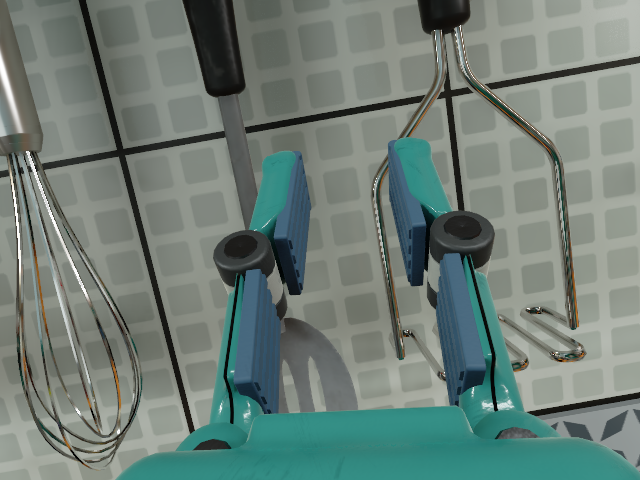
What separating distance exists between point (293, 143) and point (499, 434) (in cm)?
21.3

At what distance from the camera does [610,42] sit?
9.70 inches

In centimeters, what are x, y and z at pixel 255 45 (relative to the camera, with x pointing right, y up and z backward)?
(-3.8, 11.3, -24.2)

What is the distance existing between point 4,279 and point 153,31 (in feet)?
0.590

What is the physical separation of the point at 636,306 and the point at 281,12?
0.293 m

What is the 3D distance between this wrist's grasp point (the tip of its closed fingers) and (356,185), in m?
0.124

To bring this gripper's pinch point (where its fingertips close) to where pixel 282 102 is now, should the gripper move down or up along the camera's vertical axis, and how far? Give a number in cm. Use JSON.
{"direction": "up", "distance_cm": 6.9}

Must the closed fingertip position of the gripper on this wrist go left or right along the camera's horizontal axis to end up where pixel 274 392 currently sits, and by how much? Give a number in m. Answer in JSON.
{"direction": "left", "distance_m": 0.020}

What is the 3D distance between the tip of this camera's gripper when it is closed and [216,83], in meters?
0.089

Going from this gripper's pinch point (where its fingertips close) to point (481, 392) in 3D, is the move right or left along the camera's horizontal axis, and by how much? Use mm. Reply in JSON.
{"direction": "right", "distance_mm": 21}

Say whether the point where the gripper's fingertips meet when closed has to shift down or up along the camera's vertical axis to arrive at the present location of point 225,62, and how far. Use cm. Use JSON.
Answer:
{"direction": "up", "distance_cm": 6.3}

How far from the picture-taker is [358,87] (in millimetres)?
247

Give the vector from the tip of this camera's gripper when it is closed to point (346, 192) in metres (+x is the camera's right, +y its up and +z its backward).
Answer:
(0.007, 0.017, -0.122)

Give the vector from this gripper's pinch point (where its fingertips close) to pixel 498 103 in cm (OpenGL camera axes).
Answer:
(6.9, 4.7, -4.7)

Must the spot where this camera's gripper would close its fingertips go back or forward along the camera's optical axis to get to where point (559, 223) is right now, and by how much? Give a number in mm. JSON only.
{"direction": "forward", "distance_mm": 56}

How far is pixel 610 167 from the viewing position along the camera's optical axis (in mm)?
259

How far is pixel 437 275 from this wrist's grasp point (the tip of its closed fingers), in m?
0.043

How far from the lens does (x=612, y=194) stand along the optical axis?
0.860ft

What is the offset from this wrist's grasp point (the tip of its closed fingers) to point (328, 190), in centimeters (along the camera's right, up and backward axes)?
(-0.4, 1.8, -12.2)

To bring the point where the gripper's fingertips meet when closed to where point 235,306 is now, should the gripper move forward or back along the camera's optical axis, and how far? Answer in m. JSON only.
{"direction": "back", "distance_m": 0.043}
